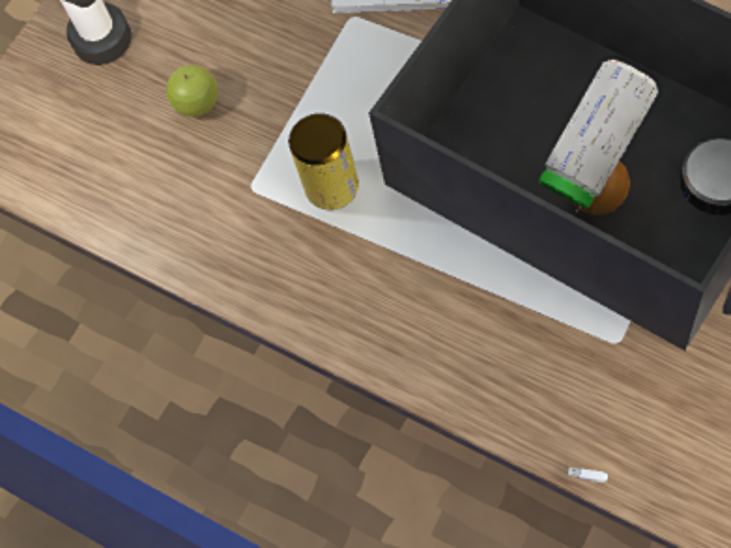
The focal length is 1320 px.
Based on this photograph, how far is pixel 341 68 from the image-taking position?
64.68 inches

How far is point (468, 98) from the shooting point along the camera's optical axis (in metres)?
1.602

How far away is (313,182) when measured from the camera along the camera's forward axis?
1.500 metres

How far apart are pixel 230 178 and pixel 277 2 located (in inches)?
10.06

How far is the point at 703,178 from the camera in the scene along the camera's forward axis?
148.5cm

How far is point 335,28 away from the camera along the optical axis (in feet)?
5.471

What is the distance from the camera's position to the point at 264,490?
2174 mm

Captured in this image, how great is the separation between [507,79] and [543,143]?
9.8cm

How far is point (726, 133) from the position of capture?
1.543 metres

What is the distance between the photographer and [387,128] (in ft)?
4.661

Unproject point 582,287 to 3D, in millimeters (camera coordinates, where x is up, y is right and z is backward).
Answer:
(-15, 242, -1470)

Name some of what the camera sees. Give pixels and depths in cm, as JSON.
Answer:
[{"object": "can", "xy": [324, 161], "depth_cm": 145.7}]

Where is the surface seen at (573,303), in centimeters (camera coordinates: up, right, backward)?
(-3.4, 23.4, -148.5)
